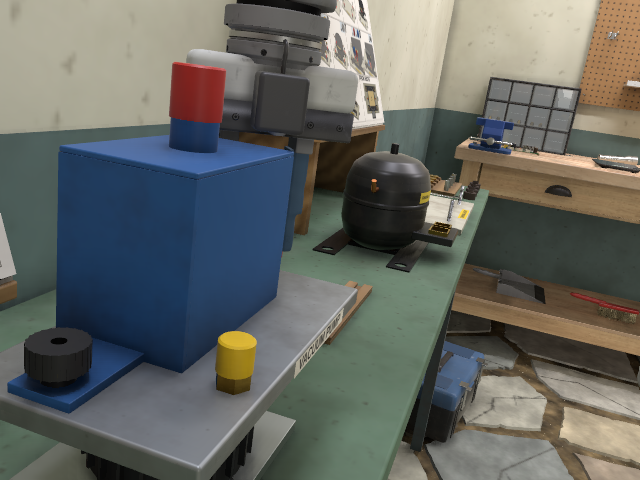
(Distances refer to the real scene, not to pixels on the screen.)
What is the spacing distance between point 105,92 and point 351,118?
33.7cm

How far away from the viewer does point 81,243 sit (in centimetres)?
28.3

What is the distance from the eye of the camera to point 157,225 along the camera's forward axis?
26.8 cm

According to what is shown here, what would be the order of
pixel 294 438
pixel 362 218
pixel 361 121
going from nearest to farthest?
pixel 294 438 → pixel 362 218 → pixel 361 121

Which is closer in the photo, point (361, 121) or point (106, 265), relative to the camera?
point (106, 265)

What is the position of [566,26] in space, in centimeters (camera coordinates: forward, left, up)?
(272.0, -114.4, 99.1)

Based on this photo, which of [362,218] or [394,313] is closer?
[394,313]

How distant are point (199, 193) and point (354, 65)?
0.88m

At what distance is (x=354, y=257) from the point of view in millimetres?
847

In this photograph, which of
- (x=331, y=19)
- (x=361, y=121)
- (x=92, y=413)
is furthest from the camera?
(x=361, y=121)

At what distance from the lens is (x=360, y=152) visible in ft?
4.18

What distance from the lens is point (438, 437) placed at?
1897 mm

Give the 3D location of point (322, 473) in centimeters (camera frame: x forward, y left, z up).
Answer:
(38.0, -0.2, -15.1)

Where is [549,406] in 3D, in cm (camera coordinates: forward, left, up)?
(224.4, -87.9, -63.7)

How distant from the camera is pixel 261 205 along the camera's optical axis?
1.093 ft

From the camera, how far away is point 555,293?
2.77 m

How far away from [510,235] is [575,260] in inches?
13.15

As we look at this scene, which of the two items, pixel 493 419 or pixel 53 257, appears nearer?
pixel 53 257

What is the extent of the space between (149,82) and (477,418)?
1.78 metres

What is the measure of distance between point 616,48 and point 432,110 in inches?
33.69

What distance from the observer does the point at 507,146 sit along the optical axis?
99.41 inches

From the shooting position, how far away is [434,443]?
1890 millimetres

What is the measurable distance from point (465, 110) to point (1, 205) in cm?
270.0
